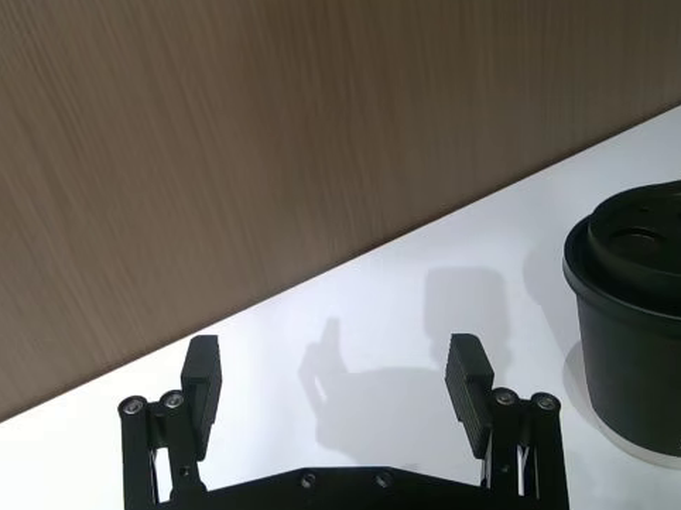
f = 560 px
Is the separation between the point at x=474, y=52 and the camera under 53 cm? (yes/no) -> Yes
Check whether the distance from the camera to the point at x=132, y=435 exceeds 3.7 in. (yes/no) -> Yes
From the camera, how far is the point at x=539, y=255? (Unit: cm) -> About 39.7 cm
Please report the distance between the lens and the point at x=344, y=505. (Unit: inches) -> About 4.7 in
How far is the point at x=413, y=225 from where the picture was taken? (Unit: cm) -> About 46.1 cm
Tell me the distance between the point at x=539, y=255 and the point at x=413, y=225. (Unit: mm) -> About 105 mm
